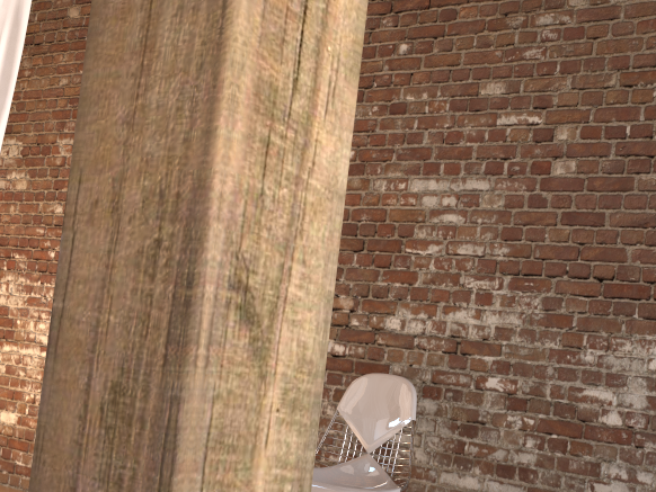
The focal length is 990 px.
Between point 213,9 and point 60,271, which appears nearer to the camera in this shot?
point 213,9

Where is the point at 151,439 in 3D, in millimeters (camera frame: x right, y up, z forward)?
(-223, -247, 1263)

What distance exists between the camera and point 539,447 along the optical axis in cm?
371

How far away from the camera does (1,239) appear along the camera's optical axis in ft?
19.4

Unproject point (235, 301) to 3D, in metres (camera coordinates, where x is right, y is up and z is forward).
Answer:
(-0.12, -0.07, 1.30)

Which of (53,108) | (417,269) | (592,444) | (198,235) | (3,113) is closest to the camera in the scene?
(198,235)

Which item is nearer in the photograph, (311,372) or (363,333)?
(311,372)

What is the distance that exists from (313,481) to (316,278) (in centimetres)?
231

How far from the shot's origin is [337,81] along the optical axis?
1.46 metres

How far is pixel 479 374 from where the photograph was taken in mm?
3920

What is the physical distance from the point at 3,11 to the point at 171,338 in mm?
2023

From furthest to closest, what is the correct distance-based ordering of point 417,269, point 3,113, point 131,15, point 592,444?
point 417,269 → point 592,444 → point 3,113 → point 131,15

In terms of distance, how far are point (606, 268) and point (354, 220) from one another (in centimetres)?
119

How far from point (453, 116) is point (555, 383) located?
120cm

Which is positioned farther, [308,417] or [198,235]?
[308,417]

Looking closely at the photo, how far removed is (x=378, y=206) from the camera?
4335 mm

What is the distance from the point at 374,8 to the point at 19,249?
8.52ft

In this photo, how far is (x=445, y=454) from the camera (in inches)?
156

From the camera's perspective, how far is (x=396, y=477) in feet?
13.4

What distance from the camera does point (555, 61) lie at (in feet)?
12.9

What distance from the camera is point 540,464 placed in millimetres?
3704

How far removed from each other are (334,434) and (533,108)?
161 cm

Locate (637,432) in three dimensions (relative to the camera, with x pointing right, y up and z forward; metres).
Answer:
(1.12, -0.67, 3.50)
